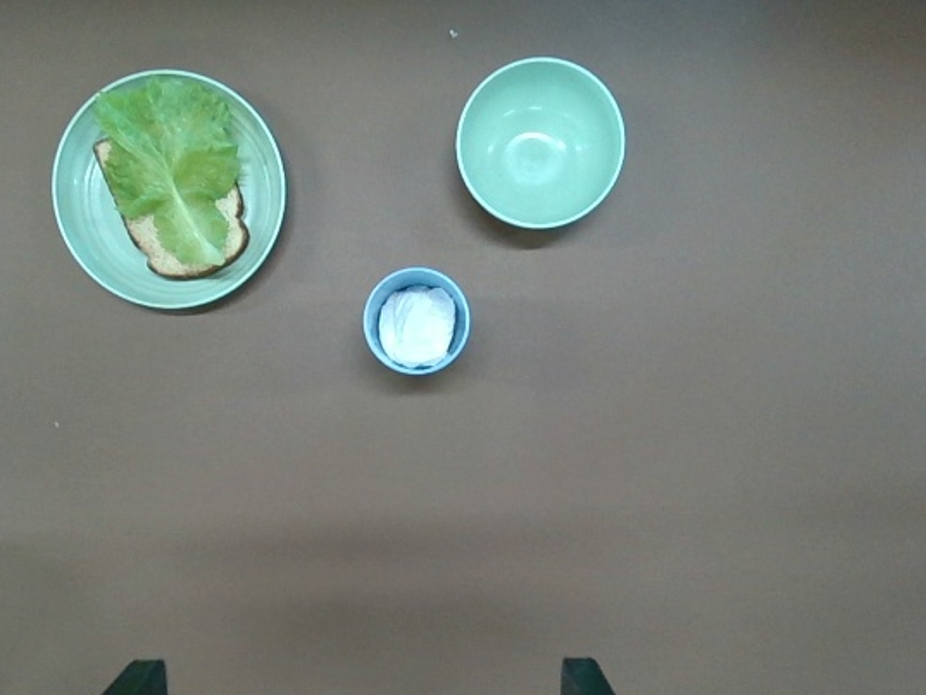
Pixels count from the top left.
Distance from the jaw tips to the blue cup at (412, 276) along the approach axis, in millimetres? 387 mm
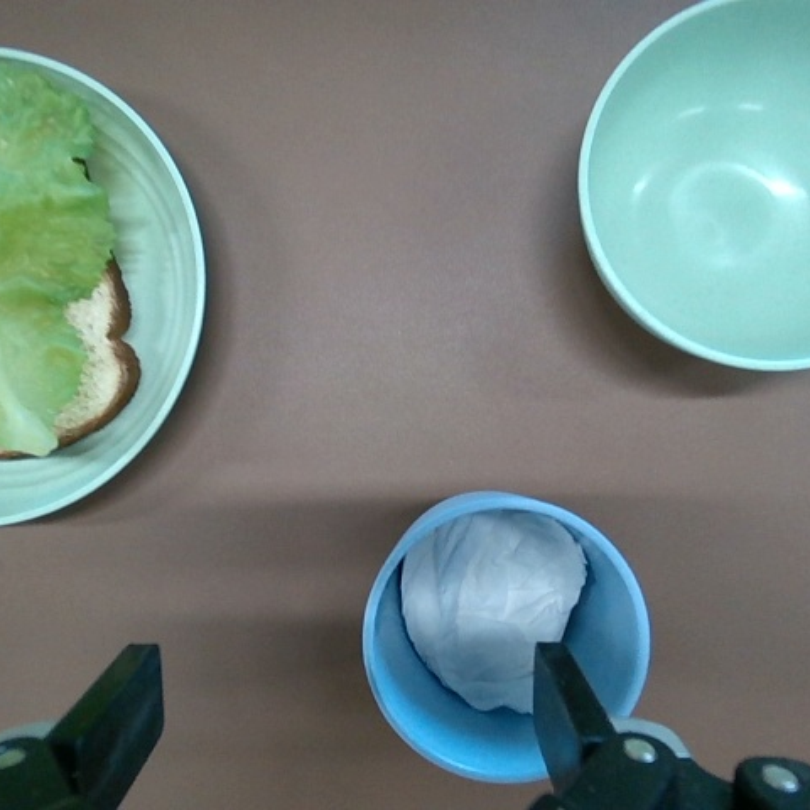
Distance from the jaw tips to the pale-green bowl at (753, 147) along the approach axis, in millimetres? 113 mm
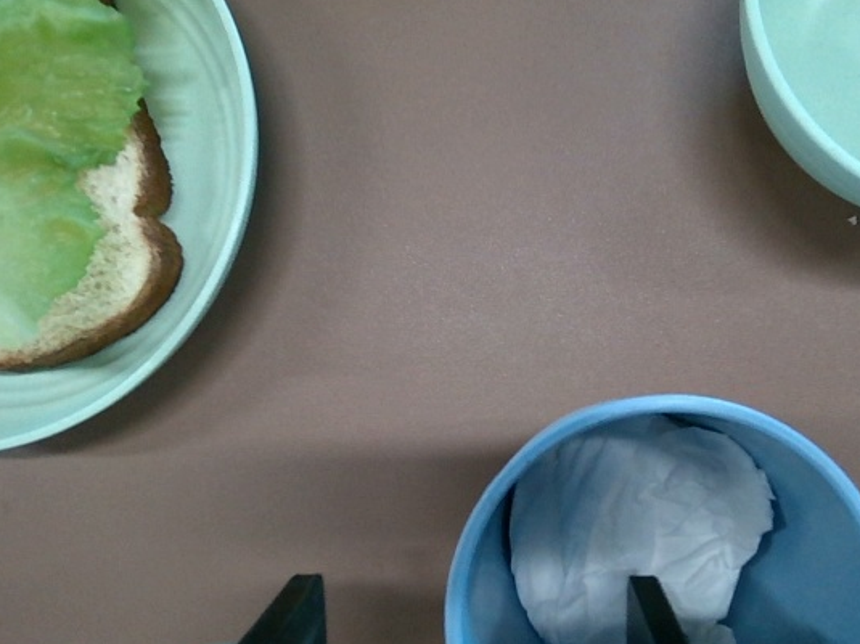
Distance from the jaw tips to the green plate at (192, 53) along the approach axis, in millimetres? 66 mm
